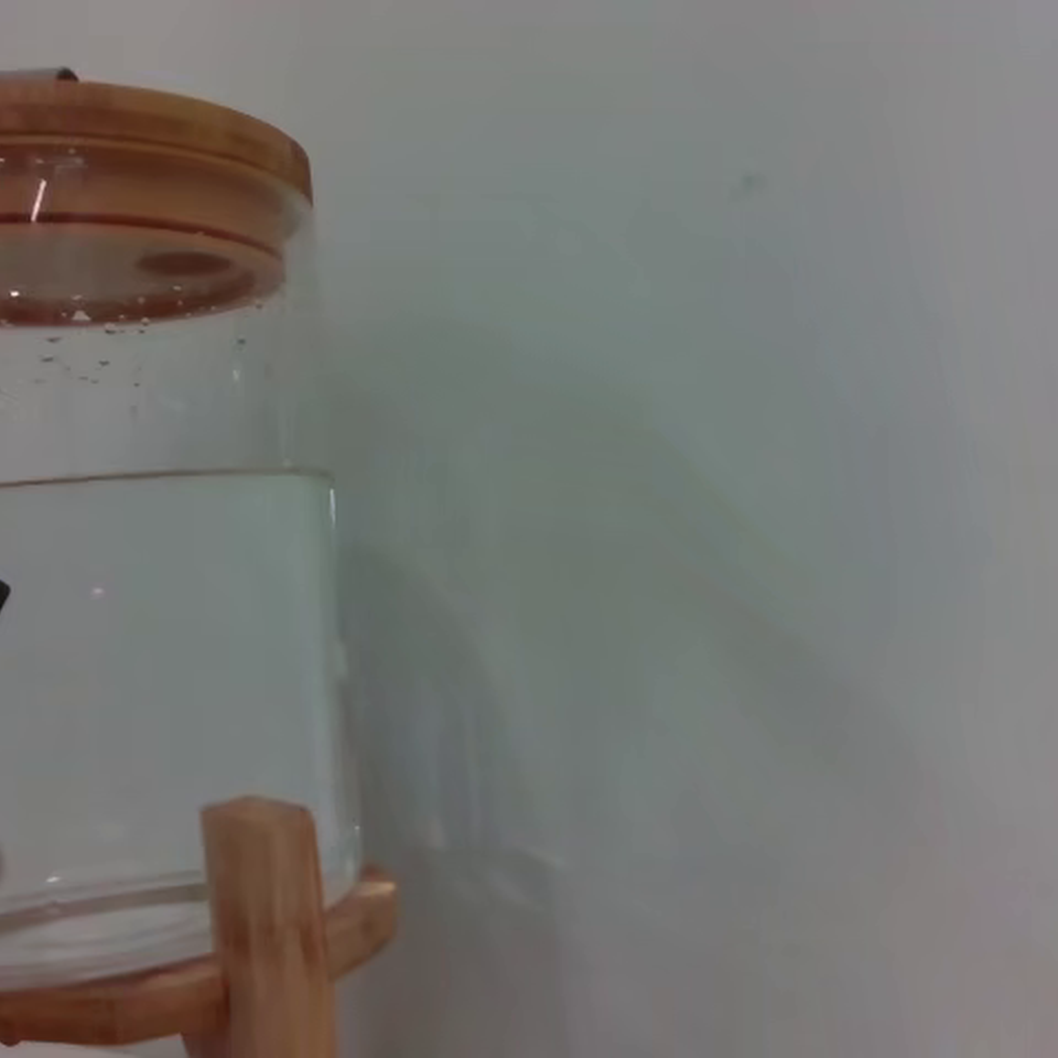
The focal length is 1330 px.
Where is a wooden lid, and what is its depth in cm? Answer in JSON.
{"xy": [42, 203], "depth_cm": 33.6}
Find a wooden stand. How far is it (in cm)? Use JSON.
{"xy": [254, 1001], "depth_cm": 32.4}
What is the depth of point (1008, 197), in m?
0.39
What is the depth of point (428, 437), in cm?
49.0
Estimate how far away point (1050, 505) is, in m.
0.39
